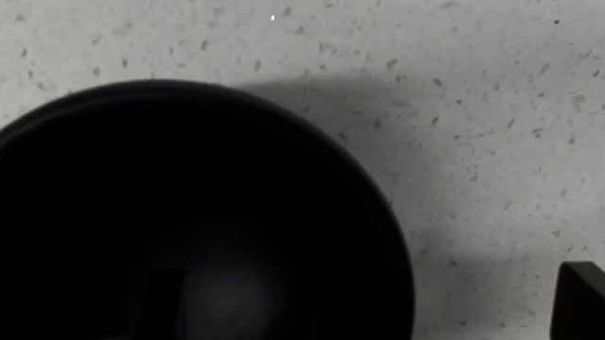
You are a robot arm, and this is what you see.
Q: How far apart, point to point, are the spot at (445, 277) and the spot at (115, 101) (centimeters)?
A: roughly 13.8 centimeters
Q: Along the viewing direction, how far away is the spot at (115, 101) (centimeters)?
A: roughly 15.2 centimeters
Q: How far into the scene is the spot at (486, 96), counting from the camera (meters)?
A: roughly 0.220 meters
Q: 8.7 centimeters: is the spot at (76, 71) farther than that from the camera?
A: yes
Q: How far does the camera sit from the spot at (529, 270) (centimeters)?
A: roughly 24.5 centimeters
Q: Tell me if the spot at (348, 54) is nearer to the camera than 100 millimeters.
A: no
